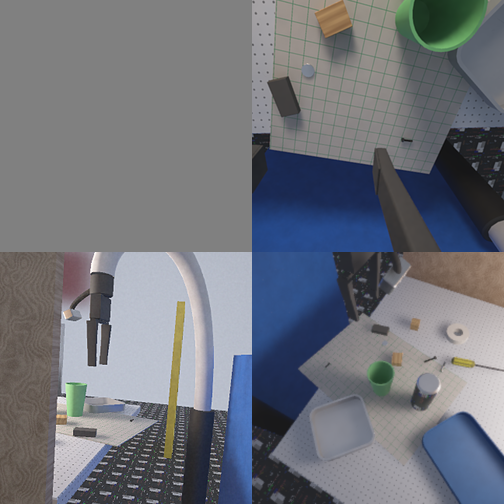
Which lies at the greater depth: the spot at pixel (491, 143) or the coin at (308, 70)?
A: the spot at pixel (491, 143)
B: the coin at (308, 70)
A
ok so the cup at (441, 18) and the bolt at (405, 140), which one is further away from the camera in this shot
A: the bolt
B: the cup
A
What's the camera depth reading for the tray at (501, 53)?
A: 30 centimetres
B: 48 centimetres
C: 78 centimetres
A
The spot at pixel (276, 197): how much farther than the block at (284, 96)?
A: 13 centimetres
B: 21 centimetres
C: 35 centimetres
C
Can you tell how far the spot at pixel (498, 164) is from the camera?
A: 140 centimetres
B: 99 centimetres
A
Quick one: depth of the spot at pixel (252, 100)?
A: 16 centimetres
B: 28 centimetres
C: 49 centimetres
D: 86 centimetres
B
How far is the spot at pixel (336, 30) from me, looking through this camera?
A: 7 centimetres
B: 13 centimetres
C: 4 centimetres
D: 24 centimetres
D
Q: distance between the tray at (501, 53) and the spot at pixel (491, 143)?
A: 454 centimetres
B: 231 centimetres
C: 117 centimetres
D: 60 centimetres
C
